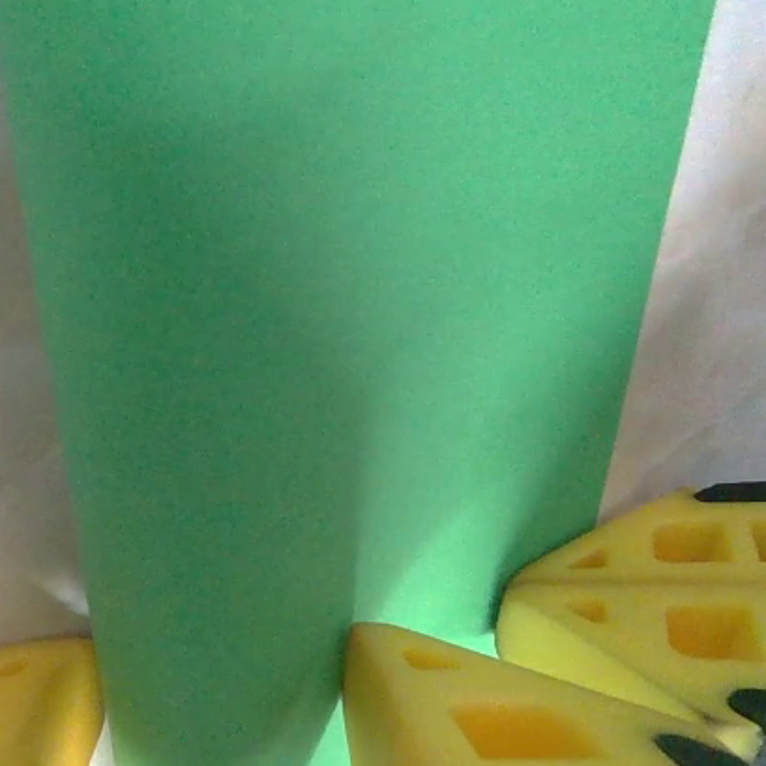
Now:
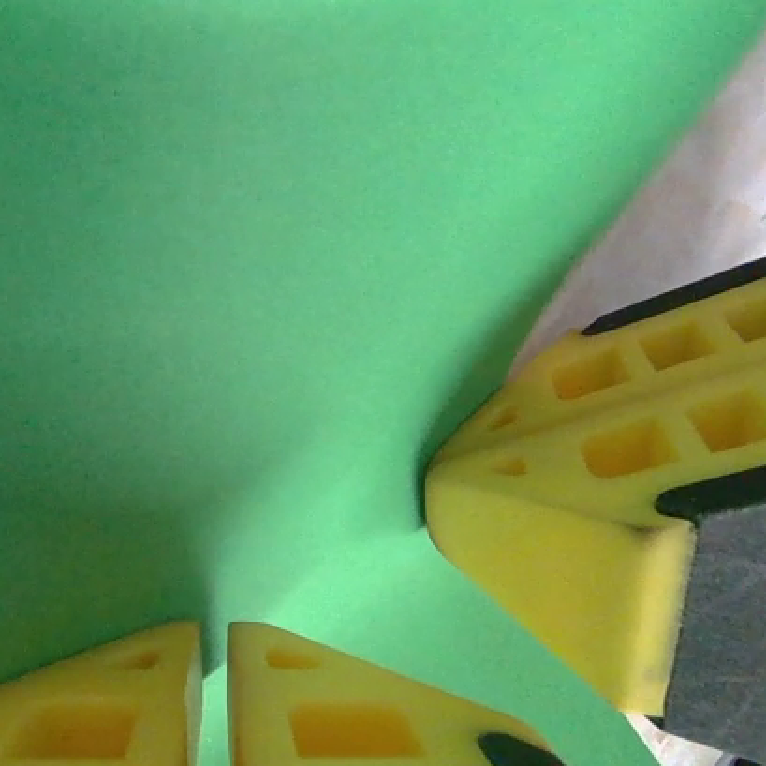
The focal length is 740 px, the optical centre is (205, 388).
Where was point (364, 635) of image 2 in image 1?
hidden
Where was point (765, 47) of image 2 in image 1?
out of view
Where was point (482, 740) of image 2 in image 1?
on the gripper
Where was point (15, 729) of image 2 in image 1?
on the gripper
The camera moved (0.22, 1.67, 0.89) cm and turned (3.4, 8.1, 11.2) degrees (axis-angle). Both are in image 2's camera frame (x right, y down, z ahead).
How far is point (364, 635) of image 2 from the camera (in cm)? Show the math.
Same point in image 1: hidden, so can't triangulate
Depth by eye ≈ 11.4 cm
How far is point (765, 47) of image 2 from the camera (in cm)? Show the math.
Same point in image 1: out of view, so can't triangulate
Depth by eye ≈ 15.1 cm
